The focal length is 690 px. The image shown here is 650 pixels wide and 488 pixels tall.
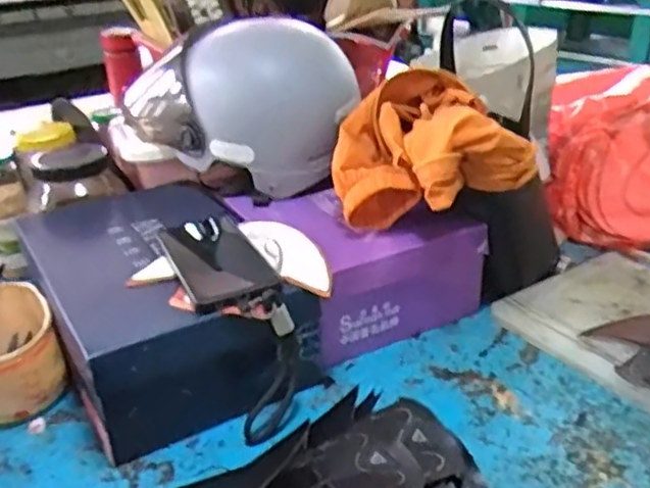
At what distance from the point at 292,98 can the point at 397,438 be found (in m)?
0.427

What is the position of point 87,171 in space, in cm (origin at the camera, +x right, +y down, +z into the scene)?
(-30.0, -9.2, 86.7)

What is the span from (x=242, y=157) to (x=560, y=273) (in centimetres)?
39.8

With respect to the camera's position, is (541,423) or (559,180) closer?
(541,423)

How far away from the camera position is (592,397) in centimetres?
63.2

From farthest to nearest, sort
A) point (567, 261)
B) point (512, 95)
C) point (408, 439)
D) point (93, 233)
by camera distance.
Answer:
point (512, 95) > point (567, 261) > point (93, 233) > point (408, 439)

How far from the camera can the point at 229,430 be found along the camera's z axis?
1.997ft

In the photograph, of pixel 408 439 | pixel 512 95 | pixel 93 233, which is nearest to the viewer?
pixel 408 439

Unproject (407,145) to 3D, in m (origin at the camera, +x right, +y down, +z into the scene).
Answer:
(0.082, -0.098, 0.684)

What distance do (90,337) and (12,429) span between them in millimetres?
160

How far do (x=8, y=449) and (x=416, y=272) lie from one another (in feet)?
1.362

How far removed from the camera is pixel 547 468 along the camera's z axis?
1.828 feet

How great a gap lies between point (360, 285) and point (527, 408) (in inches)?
7.57

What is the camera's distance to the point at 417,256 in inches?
27.59

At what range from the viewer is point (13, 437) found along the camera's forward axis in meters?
0.612

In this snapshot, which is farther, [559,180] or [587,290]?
[559,180]

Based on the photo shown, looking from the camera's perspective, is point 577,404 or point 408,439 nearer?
point 408,439

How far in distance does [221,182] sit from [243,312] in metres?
0.287

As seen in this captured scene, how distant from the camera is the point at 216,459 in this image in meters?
0.584

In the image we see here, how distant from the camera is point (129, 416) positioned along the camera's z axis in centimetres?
55.9

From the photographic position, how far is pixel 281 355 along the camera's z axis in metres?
0.613

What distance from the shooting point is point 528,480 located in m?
0.546

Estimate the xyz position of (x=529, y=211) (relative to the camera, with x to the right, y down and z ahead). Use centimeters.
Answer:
(22.1, -3.5, 74.3)
